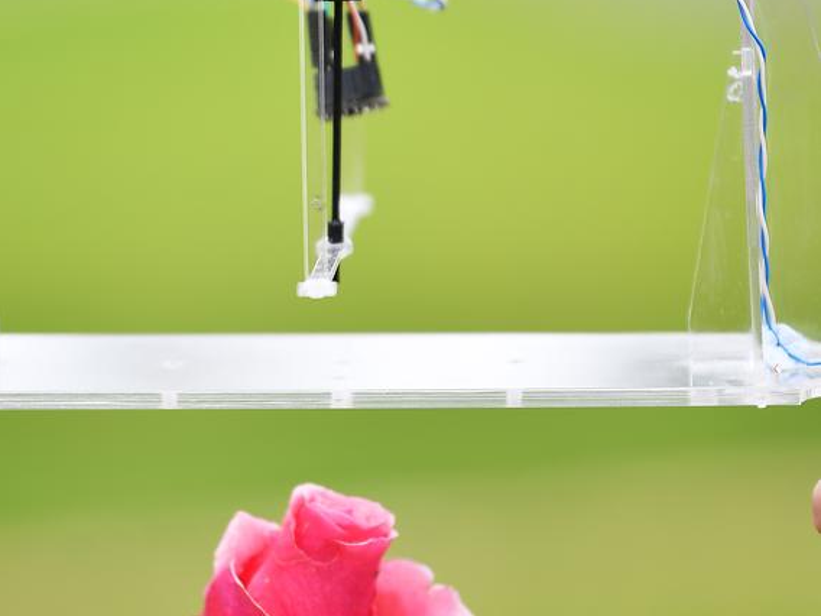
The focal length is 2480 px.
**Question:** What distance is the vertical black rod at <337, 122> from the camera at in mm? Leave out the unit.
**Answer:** 516

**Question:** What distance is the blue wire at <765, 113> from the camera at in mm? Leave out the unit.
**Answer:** 508

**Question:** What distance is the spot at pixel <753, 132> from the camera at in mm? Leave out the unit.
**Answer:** 510

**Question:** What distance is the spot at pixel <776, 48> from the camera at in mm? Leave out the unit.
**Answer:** 508

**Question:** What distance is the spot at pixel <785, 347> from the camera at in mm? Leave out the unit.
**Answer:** 504

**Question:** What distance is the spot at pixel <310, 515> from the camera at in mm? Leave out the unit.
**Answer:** 447

